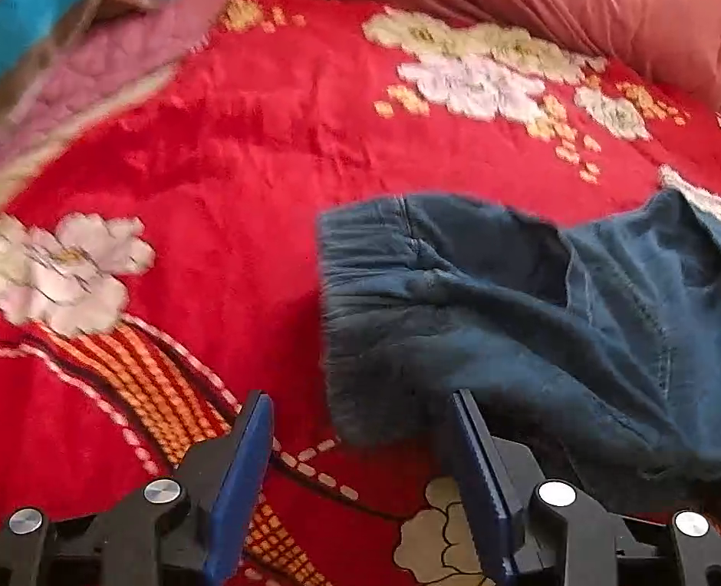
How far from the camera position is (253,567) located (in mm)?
144

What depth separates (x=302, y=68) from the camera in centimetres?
43.4

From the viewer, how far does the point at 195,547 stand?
0.065 metres

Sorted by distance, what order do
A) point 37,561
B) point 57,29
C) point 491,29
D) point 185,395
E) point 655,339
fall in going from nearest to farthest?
point 37,561 < point 185,395 < point 655,339 < point 57,29 < point 491,29

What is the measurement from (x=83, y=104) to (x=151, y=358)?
34.4 centimetres

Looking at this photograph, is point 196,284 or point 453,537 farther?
point 196,284

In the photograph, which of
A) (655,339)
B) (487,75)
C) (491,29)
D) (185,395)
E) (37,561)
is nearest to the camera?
(37,561)

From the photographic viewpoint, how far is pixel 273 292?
0.734ft

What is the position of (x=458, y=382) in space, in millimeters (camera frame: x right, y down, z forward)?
(32, 30, 153)

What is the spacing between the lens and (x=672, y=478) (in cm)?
15.0

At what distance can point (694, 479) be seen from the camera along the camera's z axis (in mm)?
149

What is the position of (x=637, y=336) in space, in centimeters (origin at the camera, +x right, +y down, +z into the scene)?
(14.6, 2.3, 21.8)

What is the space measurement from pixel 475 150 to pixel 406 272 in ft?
0.723

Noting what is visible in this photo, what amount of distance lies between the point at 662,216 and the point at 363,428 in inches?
10.59

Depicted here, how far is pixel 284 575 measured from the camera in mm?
144

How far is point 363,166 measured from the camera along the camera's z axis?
1.065ft

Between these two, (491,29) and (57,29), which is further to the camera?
(491,29)

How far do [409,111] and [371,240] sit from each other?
0.799 ft

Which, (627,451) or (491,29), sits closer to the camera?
(627,451)

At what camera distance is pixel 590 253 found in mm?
247

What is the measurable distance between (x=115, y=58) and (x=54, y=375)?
401 millimetres

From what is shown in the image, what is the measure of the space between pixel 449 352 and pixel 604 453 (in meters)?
0.069

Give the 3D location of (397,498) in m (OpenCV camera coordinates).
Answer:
(0.014, 0.075, 0.162)
